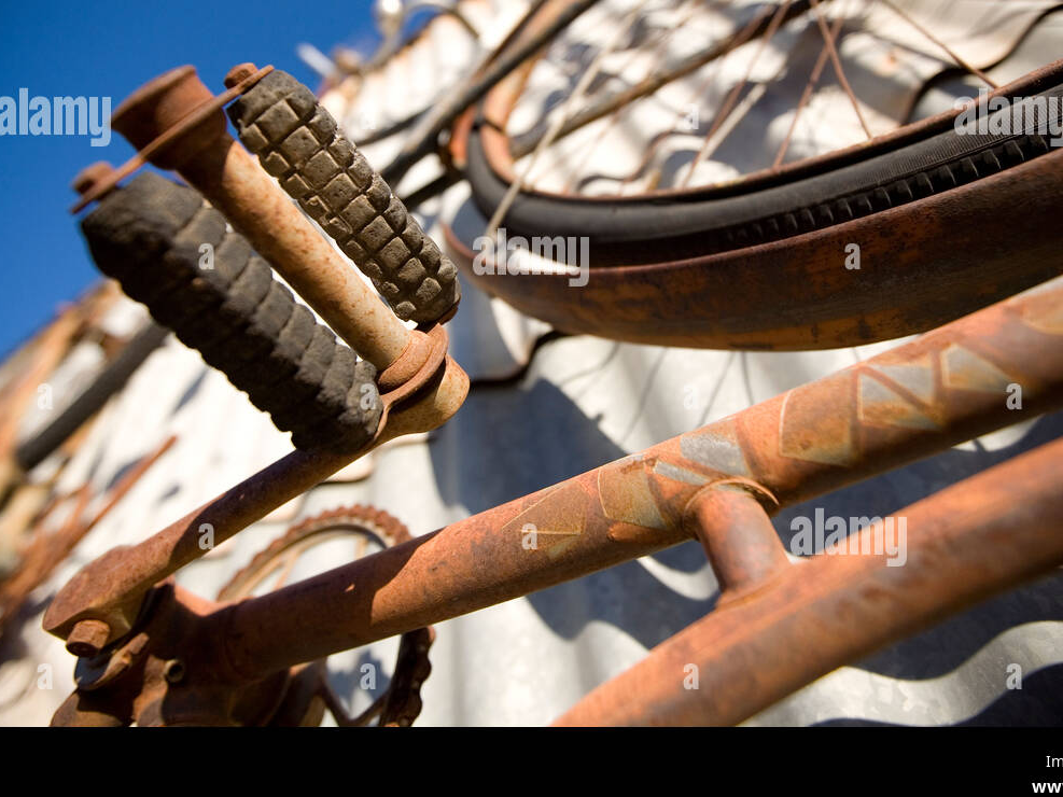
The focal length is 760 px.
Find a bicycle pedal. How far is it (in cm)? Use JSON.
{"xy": [232, 310], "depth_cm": 20.8}
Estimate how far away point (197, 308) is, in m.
0.206
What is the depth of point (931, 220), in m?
0.297
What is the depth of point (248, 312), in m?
0.210
